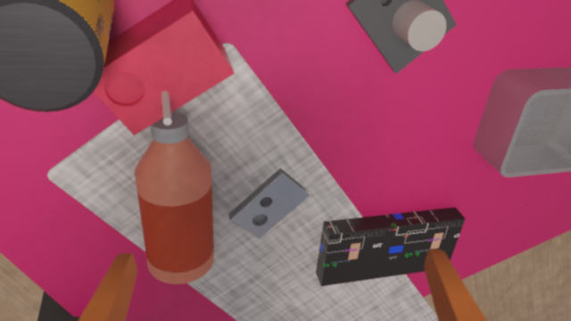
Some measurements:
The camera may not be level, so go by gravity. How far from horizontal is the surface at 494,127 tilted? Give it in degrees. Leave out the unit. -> 90
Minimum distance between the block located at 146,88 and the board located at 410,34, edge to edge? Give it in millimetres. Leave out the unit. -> 108
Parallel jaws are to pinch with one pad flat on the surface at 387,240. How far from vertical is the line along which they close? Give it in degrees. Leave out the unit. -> 0
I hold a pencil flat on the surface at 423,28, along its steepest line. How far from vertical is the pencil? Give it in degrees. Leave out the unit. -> 90
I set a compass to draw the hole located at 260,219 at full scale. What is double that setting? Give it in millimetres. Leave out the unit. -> 17
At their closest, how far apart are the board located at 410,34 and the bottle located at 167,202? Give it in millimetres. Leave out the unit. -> 162
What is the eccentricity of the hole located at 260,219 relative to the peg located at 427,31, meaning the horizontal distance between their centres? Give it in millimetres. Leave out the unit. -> 243
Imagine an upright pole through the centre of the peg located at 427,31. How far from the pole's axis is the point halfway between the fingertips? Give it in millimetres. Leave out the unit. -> 188
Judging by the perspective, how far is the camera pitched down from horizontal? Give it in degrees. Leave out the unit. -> 53
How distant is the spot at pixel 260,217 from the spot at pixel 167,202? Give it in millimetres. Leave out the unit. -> 137
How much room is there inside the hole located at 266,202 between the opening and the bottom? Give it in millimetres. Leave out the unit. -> 8
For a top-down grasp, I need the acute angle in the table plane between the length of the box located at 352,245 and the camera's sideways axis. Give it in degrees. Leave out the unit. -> 4
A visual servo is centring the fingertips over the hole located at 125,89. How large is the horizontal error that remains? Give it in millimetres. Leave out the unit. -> 77
